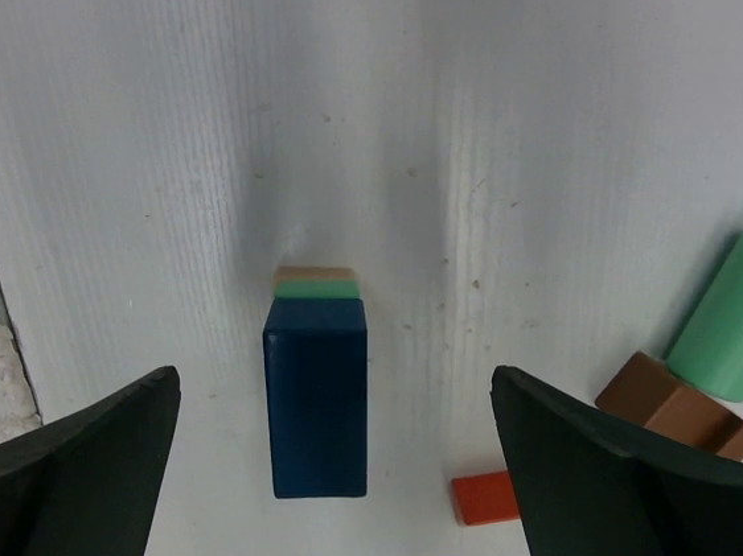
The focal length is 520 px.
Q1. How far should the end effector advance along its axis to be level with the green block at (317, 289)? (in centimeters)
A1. 3.5 centimeters

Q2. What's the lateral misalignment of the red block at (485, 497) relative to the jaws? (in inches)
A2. 2.5 inches to the right

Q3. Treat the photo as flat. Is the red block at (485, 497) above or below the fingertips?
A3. Below

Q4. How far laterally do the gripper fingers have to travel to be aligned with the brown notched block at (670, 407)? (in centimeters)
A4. 12.2 centimeters to the right

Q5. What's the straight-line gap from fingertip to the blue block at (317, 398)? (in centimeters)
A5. 1.2 centimeters

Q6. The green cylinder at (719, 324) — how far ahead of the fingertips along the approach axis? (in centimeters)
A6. 3.3 centimeters

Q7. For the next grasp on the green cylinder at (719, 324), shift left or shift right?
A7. Right

